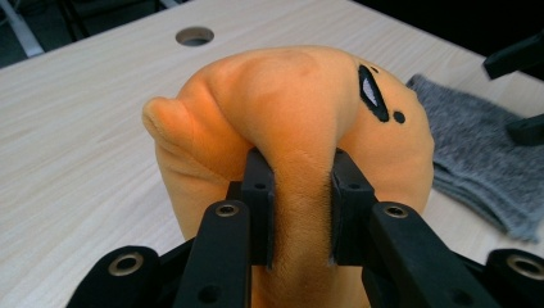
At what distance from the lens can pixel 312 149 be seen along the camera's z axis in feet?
0.278

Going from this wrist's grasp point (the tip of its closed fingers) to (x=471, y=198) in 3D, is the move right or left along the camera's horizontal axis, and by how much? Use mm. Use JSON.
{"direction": "right", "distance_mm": 149}

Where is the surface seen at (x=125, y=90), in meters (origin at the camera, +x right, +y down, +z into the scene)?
(-0.153, -0.066, 0.291)

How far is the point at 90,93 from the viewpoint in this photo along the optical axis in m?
0.286

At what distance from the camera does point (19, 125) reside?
0.837 ft

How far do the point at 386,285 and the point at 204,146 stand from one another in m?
0.071

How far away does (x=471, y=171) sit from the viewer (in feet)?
0.737

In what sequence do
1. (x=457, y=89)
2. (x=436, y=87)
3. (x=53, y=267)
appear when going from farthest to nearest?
(x=457, y=89) > (x=436, y=87) > (x=53, y=267)

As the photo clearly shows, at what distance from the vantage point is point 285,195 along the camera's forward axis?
3.31 inches

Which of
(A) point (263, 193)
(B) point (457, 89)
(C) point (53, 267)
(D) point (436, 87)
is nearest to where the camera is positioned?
(A) point (263, 193)

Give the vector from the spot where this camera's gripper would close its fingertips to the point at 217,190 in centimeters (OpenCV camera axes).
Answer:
(-3.2, 0.9, 0.1)

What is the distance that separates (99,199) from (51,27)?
1772 mm

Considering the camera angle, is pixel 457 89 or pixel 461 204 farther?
pixel 457 89

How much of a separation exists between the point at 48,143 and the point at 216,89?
22.9 centimetres

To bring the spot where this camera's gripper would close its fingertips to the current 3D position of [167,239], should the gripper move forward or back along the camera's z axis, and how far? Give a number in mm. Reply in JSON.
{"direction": "forward", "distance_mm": 85}

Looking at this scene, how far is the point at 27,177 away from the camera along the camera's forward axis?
0.727 feet

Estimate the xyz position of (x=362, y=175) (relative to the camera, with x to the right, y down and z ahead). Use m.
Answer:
(0.027, 0.006, 0.082)

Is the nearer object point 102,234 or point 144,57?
point 102,234

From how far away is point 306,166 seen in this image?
0.084m

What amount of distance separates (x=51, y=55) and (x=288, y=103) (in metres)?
0.365

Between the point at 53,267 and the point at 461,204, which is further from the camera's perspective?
the point at 461,204

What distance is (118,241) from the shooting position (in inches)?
7.65

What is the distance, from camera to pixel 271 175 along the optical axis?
8.4 centimetres

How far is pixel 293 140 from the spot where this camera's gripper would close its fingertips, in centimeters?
2.9

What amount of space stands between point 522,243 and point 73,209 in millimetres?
340

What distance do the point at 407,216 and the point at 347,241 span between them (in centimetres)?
1.9

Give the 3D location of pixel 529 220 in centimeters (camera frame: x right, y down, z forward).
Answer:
(19.2, 5.0, 20.5)
